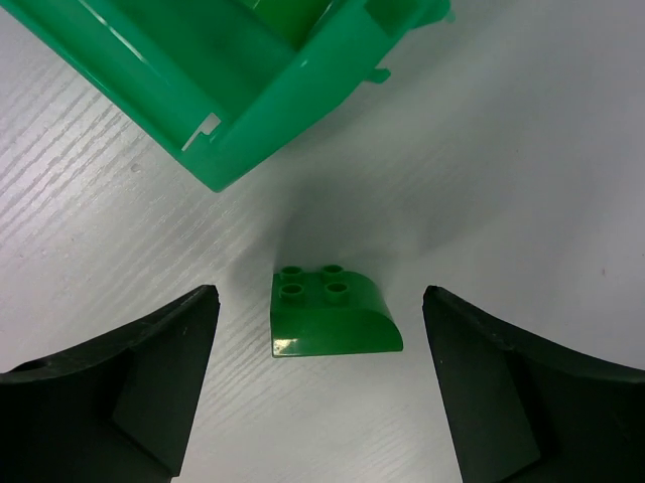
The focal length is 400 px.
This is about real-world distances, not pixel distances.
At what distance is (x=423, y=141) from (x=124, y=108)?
10.1 centimetres

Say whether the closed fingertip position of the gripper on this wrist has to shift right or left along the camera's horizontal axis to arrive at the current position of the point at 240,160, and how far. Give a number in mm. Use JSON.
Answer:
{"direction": "left", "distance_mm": 19}

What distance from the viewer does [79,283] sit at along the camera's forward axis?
157 mm

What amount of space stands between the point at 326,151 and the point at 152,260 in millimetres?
80

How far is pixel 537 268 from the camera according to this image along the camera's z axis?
171 mm

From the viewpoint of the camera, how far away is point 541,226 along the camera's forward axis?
165mm

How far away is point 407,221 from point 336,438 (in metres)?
0.114

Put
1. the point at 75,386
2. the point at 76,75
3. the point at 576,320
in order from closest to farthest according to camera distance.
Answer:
the point at 75,386, the point at 76,75, the point at 576,320

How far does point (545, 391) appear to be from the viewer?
0.222ft

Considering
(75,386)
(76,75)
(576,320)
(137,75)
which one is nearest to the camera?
(75,386)

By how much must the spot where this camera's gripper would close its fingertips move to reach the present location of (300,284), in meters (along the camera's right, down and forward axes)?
(-0.007, -0.004, 0.005)

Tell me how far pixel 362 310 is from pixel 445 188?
0.059 meters

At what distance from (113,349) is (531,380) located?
8.6 cm

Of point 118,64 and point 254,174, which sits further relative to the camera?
point 254,174

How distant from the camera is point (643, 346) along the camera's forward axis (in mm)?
190

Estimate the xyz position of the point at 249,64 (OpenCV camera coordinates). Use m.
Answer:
(-0.019, -0.048, 0.107)

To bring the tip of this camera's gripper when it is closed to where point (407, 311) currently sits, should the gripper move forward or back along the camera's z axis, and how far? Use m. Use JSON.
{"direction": "forward", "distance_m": 0.024}

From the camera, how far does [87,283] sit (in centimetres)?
15.7

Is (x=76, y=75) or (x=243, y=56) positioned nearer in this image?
(x=243, y=56)

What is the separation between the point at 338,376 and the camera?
182 mm

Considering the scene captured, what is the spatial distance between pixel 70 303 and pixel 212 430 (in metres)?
0.086

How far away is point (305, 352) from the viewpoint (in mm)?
142

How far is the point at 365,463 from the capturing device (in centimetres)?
20.2

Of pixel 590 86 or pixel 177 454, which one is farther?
pixel 590 86

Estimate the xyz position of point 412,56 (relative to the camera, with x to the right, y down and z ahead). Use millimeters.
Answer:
(33, -64, 139)

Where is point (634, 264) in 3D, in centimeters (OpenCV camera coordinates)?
(14.0, 1.1, 17.4)

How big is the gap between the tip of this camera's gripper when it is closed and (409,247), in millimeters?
44
